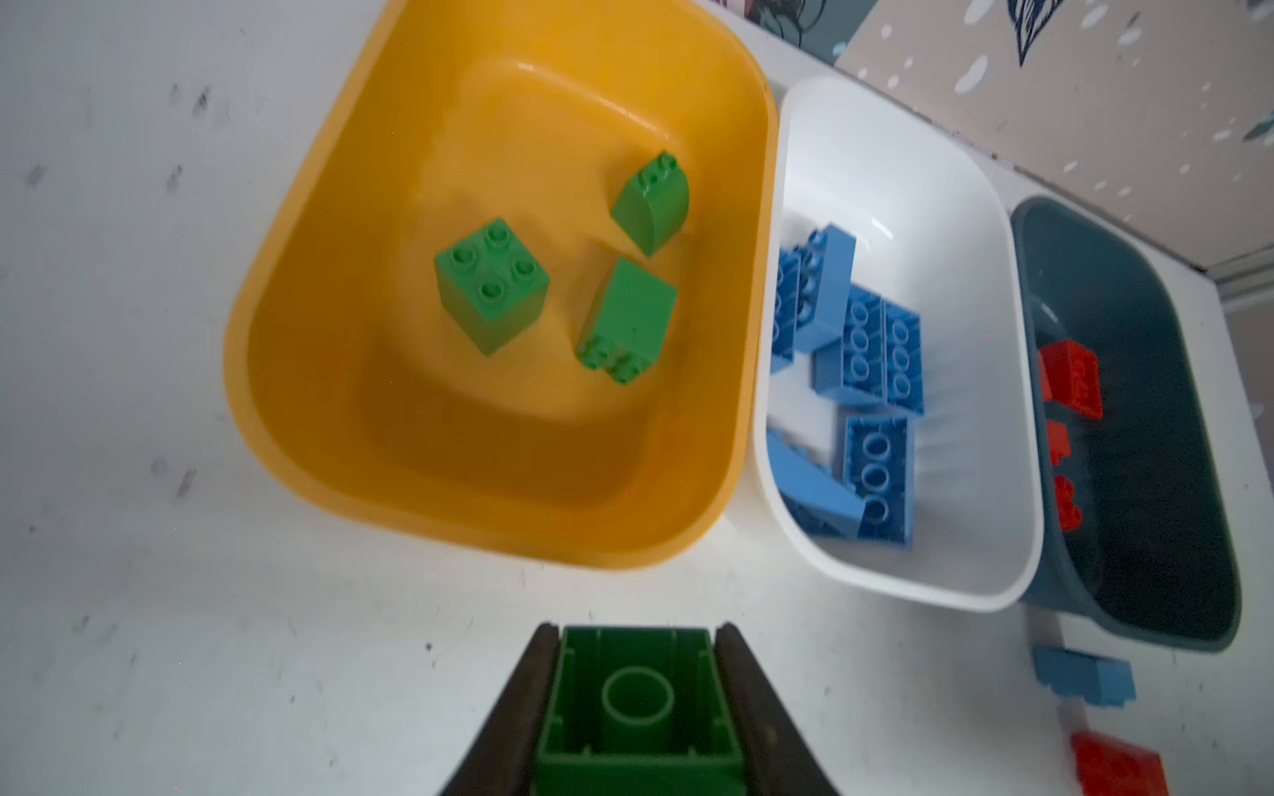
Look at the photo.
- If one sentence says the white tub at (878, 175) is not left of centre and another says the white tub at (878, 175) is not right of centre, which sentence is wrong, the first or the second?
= the second
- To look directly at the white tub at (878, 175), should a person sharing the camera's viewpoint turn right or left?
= right
